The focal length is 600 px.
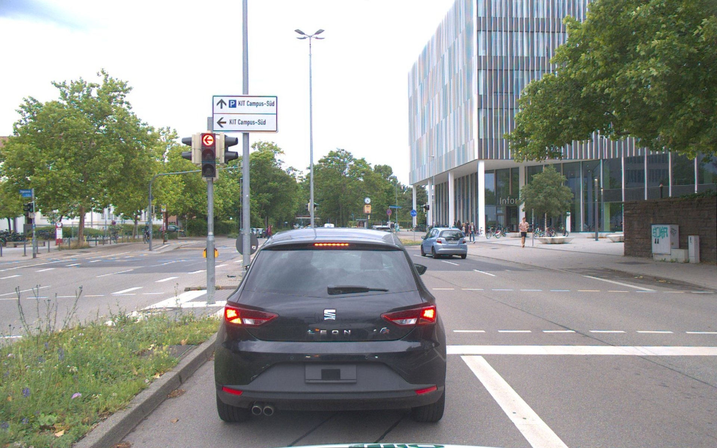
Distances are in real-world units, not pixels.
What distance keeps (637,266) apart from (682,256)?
218 centimetres

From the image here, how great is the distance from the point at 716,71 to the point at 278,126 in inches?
560

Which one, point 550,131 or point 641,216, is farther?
point 641,216

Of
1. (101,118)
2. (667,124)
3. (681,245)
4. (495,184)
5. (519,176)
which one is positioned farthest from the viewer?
(495,184)

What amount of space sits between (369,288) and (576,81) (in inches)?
754

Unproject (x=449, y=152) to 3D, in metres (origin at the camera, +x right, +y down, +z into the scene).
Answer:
(11.01, -8.34, 78.21)

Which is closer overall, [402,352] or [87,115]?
[402,352]

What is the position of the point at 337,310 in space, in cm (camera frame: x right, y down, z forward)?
(-18, 58, 406)

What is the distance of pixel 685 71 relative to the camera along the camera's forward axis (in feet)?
52.7

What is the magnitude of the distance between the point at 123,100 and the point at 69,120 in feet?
18.9

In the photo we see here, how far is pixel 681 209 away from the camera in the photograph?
75.7ft

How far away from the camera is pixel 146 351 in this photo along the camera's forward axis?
657 centimetres

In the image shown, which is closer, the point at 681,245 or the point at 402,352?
the point at 402,352

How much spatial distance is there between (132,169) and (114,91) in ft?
19.0

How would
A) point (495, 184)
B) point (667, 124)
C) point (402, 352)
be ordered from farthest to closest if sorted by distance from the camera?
point (495, 184) > point (667, 124) > point (402, 352)

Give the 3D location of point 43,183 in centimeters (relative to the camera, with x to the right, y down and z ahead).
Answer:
(-2087, -232, 3920)

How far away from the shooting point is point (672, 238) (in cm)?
2306

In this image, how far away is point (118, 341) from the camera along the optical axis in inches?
260

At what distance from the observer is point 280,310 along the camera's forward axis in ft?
13.4

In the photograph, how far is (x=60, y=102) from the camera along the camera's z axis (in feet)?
143

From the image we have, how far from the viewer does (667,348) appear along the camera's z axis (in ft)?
24.7

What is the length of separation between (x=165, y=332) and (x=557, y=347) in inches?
194

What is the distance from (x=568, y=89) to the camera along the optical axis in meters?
21.4
